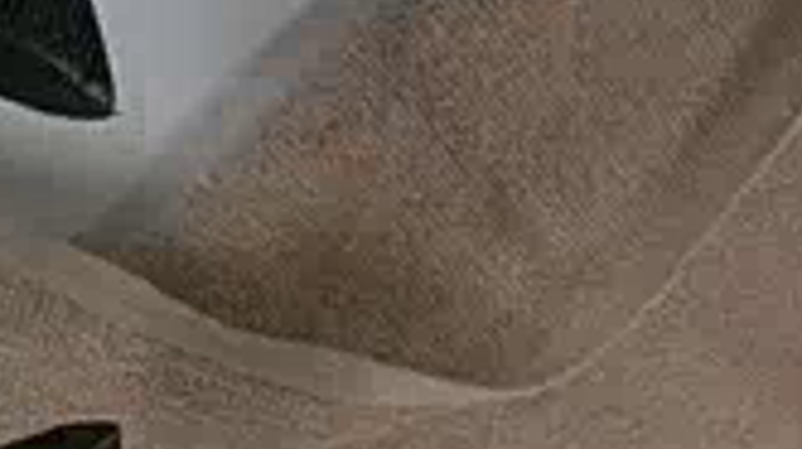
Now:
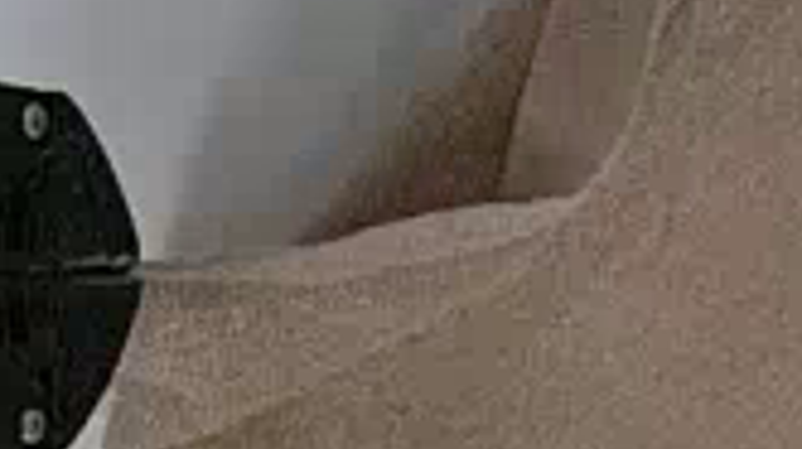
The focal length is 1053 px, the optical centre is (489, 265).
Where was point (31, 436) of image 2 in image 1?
on the gripper
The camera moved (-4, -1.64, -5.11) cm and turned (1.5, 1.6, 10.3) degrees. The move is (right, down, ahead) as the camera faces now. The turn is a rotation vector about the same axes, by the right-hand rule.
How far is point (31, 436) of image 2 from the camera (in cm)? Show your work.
Match in image 1: it moves with the camera, so can't triangulate
Depth by eye ≈ 16.3 cm
